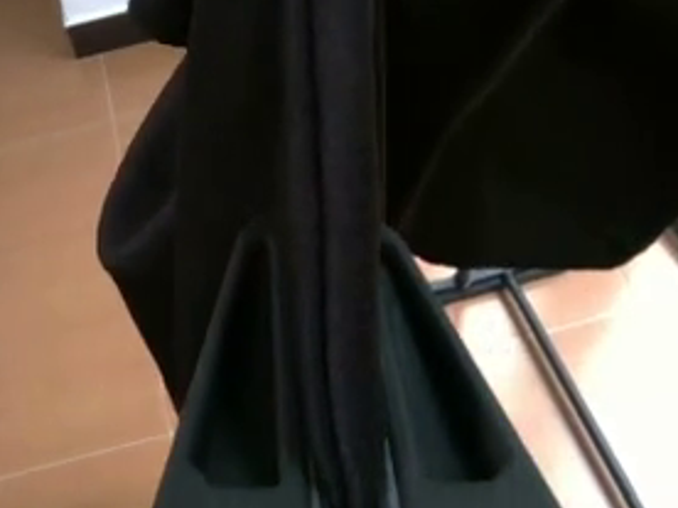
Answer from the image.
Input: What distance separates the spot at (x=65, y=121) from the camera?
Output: 5.8 ft, roughly.
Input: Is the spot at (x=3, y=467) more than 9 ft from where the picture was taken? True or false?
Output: False
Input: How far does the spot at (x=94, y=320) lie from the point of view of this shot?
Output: Close to 4.7 ft.
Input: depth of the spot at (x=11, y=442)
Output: I'd say 4.1 ft.
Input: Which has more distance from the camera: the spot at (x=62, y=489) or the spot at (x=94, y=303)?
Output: The spot at (x=94, y=303) is further.
